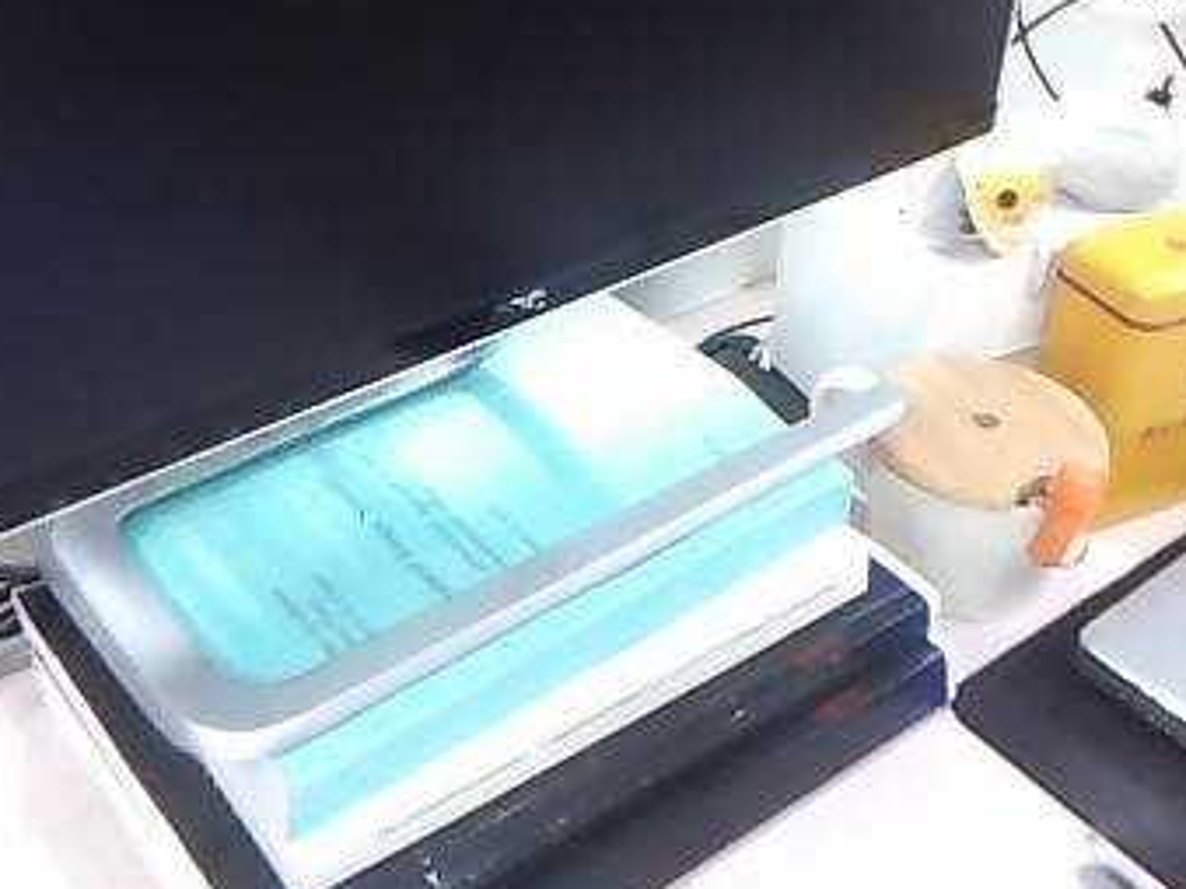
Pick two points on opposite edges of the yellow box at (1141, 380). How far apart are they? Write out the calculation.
Actual size ≈ 14.9 cm
Opposite edges: (1111, 522), (1178, 210)
Size in the image = √((1178 − 1111)² + (522 − 210)²) = 319 px
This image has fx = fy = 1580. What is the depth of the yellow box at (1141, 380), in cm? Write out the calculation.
Depth = focal length × actual size ÷ size in the image = 1580 × 14.9 ÷ 319 = 73.8 cm
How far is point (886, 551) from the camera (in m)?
0.694
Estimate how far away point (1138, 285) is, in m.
0.694
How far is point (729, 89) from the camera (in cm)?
57.0
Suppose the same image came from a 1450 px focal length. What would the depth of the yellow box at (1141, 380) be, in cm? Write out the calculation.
Depth = focal length × actual size ÷ size in the image = 1450 × 14.9 ÷ 319 = 67.7 cm
